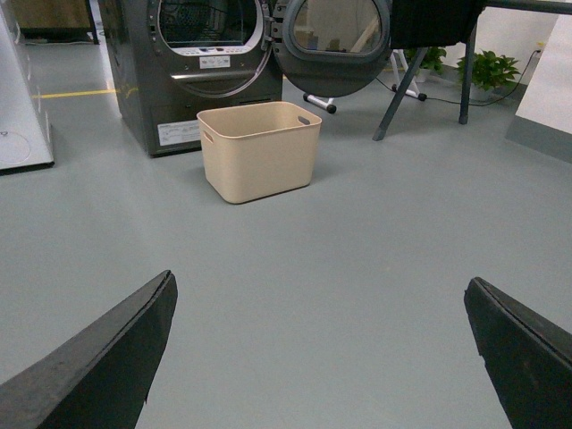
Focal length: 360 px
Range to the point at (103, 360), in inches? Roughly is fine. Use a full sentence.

The point at (103, 360) sits 3 inches from the camera.

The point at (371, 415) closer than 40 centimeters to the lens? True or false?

False.

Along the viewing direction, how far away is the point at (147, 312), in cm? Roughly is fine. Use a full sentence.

The distance from the camera to the point at (147, 312) is 8 centimeters.

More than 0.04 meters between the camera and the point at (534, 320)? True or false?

True.

